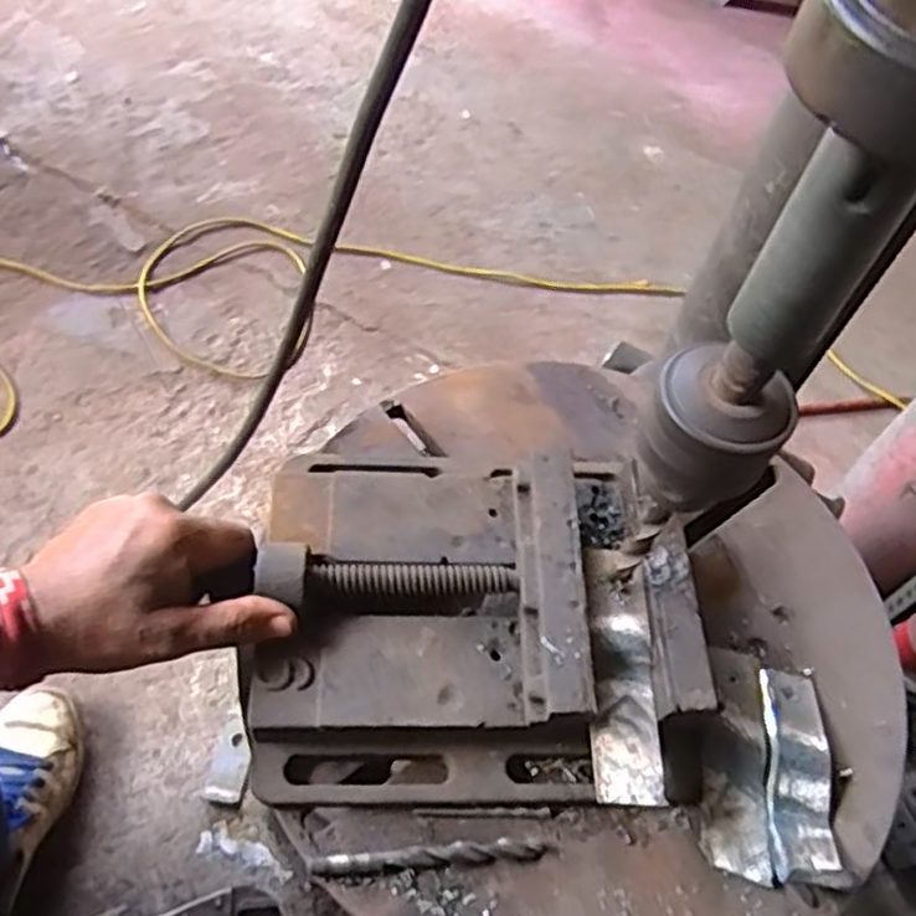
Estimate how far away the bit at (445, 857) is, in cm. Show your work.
Opposite edges: (306, 868), (552, 845)
Physical span ~ 12.2 cm
Span in the image = sqrt((552 - 306)**2 + (868 - 845)**2) = 247 px
Focal length ~ 840 px
Depth = focal length * physical span / span in the image = 840 * 12.2 / 247 = 41.5 cm
